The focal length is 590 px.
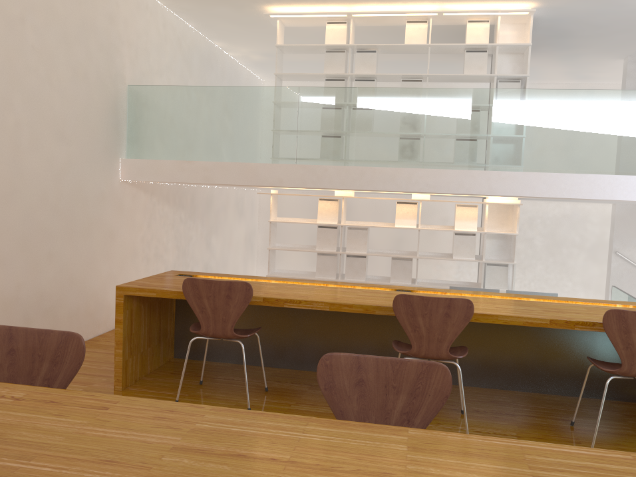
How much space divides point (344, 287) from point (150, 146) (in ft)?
11.1

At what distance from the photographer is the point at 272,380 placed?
3677 millimetres

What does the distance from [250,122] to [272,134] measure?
26 centimetres

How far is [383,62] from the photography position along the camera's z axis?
9.27m

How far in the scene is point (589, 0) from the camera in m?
6.14

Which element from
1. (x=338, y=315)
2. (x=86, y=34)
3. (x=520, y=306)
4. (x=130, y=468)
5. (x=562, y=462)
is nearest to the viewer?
(x=130, y=468)

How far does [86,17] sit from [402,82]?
3412 millimetres

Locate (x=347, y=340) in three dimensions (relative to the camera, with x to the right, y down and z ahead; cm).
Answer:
(19, 66, 385)

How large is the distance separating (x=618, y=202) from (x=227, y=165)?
183 inches

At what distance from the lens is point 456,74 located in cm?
655

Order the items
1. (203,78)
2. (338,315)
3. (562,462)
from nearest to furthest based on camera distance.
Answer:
(562,462) < (338,315) < (203,78)

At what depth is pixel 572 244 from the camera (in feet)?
34.2

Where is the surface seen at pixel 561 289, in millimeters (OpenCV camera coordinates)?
(4313, 909, 10511)

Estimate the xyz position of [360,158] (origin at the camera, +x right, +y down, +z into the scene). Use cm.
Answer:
(42, -78, 576)

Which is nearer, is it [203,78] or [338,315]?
[338,315]

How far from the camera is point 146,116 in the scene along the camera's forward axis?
6.11 m

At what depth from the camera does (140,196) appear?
6.56m

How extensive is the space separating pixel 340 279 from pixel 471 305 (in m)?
4.17

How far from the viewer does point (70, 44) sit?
201 inches

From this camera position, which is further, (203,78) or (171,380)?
(203,78)

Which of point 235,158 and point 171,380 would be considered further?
point 235,158

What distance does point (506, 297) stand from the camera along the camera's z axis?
3.55 m

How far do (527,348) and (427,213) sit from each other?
7.30 meters
